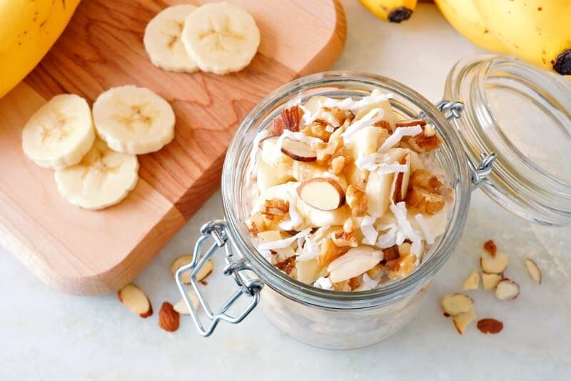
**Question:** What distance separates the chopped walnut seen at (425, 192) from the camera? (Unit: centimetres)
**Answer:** Around 34.7cm.

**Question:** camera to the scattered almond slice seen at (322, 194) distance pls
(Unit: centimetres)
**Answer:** Around 33.5cm.

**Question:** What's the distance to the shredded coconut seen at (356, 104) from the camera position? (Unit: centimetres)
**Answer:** Around 35.8cm.

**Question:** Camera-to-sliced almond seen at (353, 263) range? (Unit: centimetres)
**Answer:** Around 33.8cm.

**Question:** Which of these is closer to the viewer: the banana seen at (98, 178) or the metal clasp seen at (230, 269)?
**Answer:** The metal clasp.

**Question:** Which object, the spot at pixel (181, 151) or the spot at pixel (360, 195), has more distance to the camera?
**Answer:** The spot at pixel (181, 151).

